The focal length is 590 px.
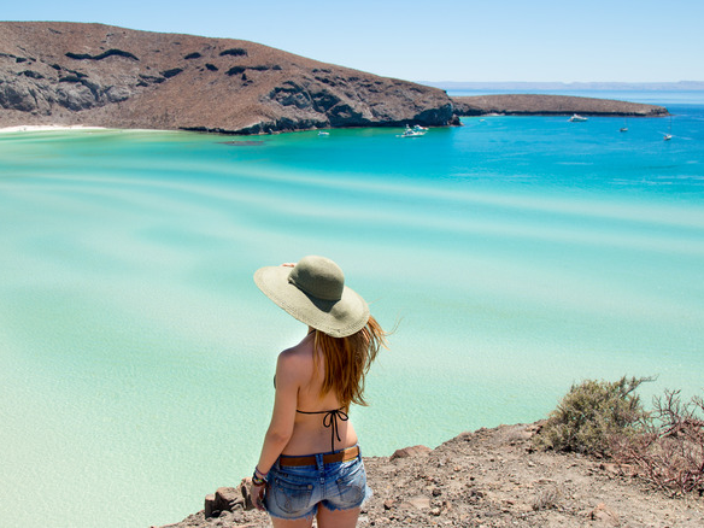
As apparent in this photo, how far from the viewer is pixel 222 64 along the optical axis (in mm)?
69370

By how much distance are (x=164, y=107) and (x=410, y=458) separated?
6096 cm

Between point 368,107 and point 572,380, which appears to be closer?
point 572,380

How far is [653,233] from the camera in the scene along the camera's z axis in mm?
15744

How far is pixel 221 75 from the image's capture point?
66706 mm

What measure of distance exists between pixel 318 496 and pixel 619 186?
24.3 metres

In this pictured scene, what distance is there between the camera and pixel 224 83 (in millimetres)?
64697

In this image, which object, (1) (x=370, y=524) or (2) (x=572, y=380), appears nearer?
(1) (x=370, y=524)

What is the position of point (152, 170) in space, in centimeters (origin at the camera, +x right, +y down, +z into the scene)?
(-908, -425, 2648)

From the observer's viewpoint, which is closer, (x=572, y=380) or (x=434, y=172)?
(x=572, y=380)

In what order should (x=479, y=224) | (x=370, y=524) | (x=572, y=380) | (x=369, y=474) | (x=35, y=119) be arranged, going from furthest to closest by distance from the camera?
(x=35, y=119)
(x=479, y=224)
(x=572, y=380)
(x=369, y=474)
(x=370, y=524)

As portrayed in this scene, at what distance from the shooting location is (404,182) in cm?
2495

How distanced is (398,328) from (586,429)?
172 inches

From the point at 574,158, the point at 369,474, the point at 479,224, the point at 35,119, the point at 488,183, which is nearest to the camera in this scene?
the point at 369,474

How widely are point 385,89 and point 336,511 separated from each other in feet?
235

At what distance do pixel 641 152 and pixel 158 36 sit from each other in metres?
62.8

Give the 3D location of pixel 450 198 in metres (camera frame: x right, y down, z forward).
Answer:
(3.45, -2.32, 21.27)

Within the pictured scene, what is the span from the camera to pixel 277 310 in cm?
987

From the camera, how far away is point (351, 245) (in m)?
14.2

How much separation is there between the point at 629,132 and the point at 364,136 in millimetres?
26196

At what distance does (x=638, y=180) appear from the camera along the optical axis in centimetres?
2565

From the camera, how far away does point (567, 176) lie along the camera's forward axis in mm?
26680

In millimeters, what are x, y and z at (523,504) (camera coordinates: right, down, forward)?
(1002, 1410, 3556)
